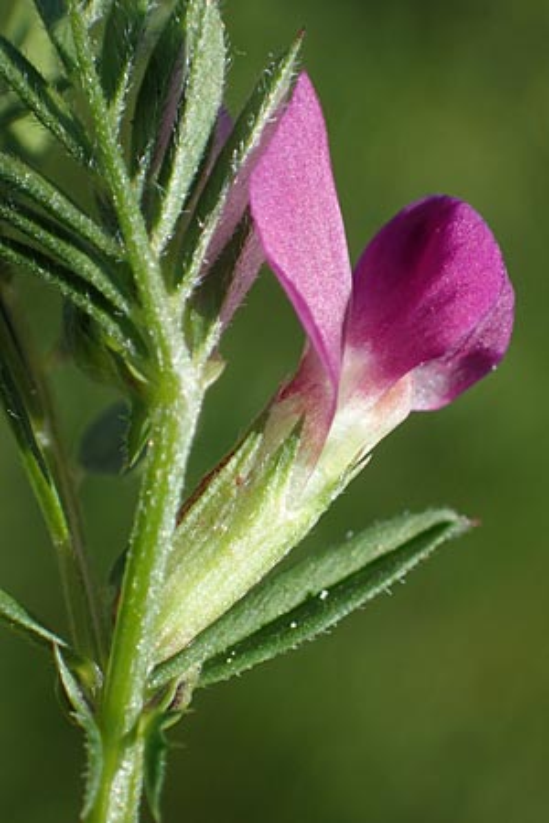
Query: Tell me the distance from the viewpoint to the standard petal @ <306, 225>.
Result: Approx. 84 millimeters
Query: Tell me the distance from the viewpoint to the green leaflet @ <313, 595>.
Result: Approx. 91 millimeters
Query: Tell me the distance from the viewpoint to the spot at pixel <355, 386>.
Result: Approx. 91 millimeters
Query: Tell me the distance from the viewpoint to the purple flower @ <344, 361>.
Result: Approx. 90 millimeters
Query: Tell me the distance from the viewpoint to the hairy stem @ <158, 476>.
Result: Approx. 82 millimeters
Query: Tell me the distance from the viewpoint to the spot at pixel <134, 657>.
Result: Approx. 82 millimeters
